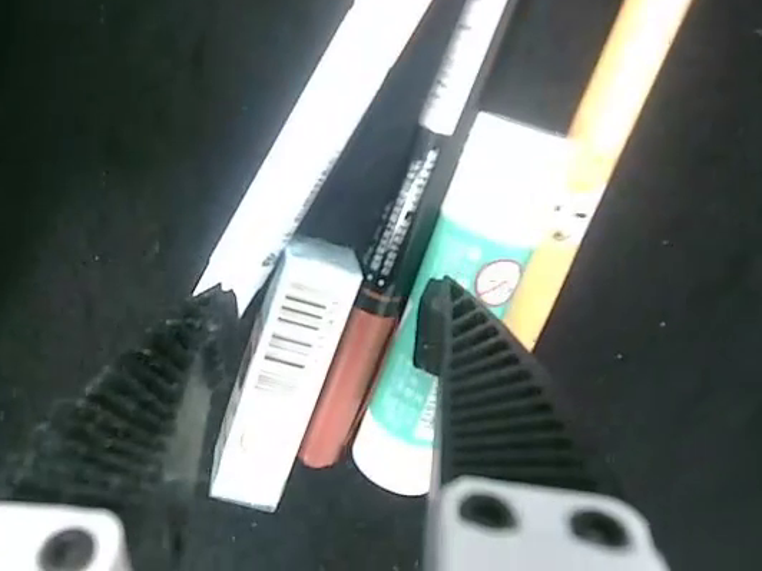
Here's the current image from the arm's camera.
How wide is the small barcoded box, for grasping purposes? Give it in mm.

18 mm

How long does the small barcoded box measure from end to end? Give it in mm.

63 mm

Work out how far the red-brown pen seen at (418, 221) is from the long white strip seen at (348, 99). Give it in mm.

30 mm

Distance between the orange pen seen at (633, 85) and the small barcoded box seen at (282, 378) please
Give it in mm.

93 mm

